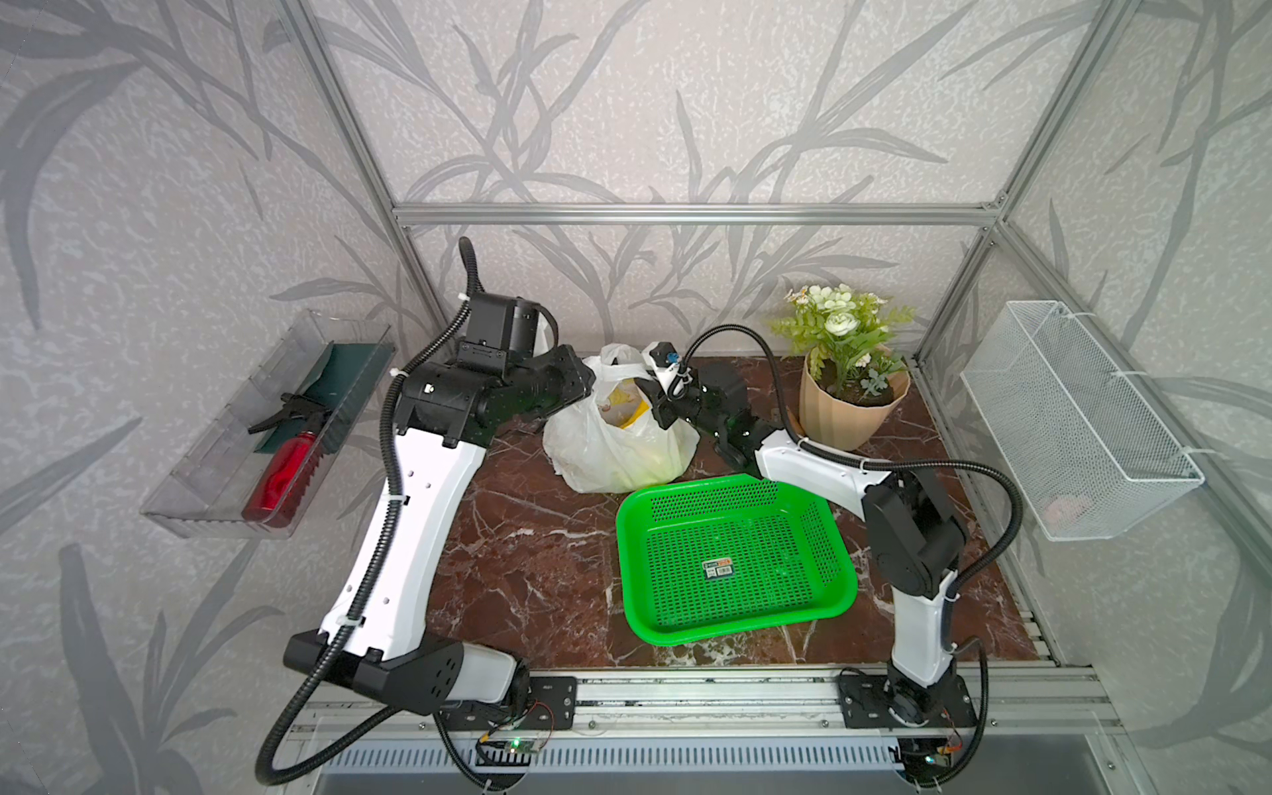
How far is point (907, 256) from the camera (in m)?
1.06
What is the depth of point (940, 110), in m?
0.84
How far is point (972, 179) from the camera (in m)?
0.93
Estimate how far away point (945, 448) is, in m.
1.07
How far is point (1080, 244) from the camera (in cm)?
80.7
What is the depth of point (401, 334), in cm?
103.1
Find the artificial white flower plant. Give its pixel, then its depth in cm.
(842, 331), 85.7 cm
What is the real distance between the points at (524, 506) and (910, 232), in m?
0.97
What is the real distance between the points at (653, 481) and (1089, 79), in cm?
97.5
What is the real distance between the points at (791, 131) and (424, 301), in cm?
83.7
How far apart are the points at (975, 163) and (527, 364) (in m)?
0.90
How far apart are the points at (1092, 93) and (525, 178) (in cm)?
96.1
